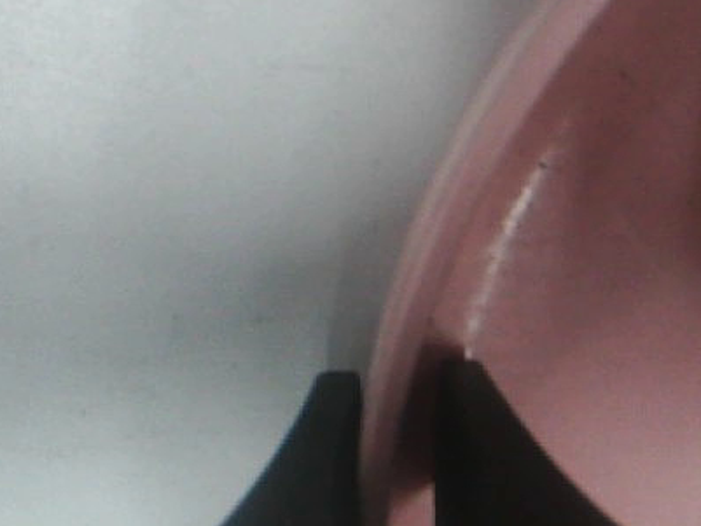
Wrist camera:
In the actual world, the spot at pixel 478,350 is how far from the pink plate at 661,395? In centimetres, please.
Answer:
approx. 3.0 centimeters
How far back from the lens is the pink plate at 661,395? In centimetres, please.
Answer:
approx. 12.9 centimeters
Does the spot at pixel 479,374 lie beyond 20 centimeters of the camera? Answer yes or no.
Answer:
no
What's the range from the camera to the spot at pixel 387,242? In centimetres, please.
Answer:
approx. 11.5 centimeters
In terms of distance from the camera, does the spot at pixel 665,23 exceed the spot at pixel 212,516? Answer yes or no.
Answer:
no
In three-dimensional space, how far apart are the spot at pixel 212,516 and the spot at pixel 387,242? In centimetres, please.
Answer:
approx. 4.8 centimeters
How far does the spot at pixel 453,353 lie from the point of view of this shot? In centimetres, please.
Answer:
approx. 11.9 centimeters
